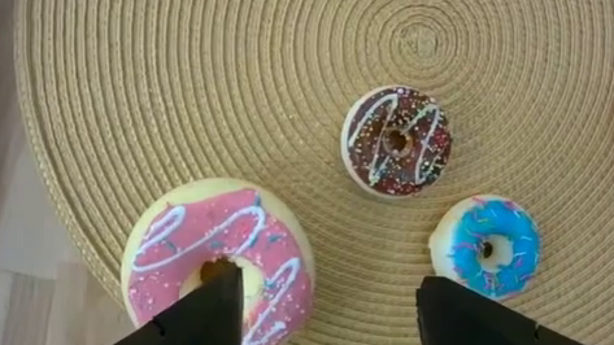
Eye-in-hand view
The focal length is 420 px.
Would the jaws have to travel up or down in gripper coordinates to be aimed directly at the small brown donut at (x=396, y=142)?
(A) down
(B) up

B

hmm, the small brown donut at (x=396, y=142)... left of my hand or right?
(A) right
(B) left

A

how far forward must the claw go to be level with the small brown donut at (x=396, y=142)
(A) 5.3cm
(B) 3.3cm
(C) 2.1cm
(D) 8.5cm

D

